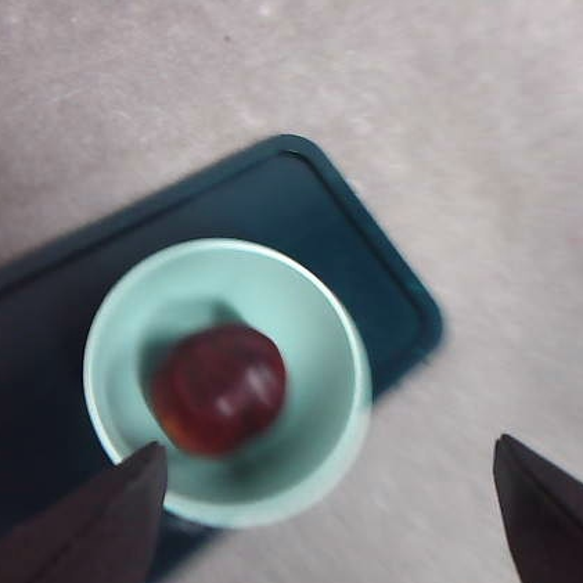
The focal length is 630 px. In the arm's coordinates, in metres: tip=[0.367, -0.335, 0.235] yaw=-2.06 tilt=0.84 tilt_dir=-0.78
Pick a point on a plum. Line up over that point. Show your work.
Plum: at (219, 389)
Where the gripper would land: (210, 540)
Gap right in the picture: about -0.006 m
Gap up in the picture: about 0.060 m
Picture right, in the arm's axes = (cos(yaw), sin(yaw)) = (cos(-2.06), sin(-2.06)) = (-0.470, -0.883)
Picture up, in the arm's axes = (-sin(yaw), cos(yaw)) = (0.883, -0.470)
Move = gap right * picture right + gap up * picture up = -0.006 * (-0.470, -0.883) + 0.060 * (0.883, -0.470) = (0.056, -0.023) m
New position = tip + move = (0.367, -0.335) + (0.056, -0.023) = (0.423, -0.358) m
Length of the move = sqrt(0.056^2 + (-0.023)^2) = 0.061 m
Lined up to begin with (within 0.02 m)? 0.061 >= 0.02, so no
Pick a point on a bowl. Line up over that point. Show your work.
Bowl: at (337, 335)
Where the gripper would land: (210, 540)
Gap right in the picture: about 0.047 m
Gap up in the picture: about 0.090 m
Picture right, in the arm's axes = (cos(yaw), sin(yaw)) = (cos(-2.06), sin(-2.06)) = (-0.470, -0.883)
Picture up, in the arm's axes = (-sin(yaw), cos(yaw)) = (0.883, -0.470)
Move = gap right * picture right + gap up * picture up = 0.047 * (-0.470, -0.883) + 0.090 * (0.883, -0.470) = (0.057, -0.084) m
New position = tip + move = (0.367, -0.335) + (0.057, -0.084) = (0.424, -0.419) m
Length of the move = sqrt(0.057^2 + (-0.084)^2) = 0.102 m
Lined up to begin with (within 0.02 m)? 0.102 >= 0.02, so no
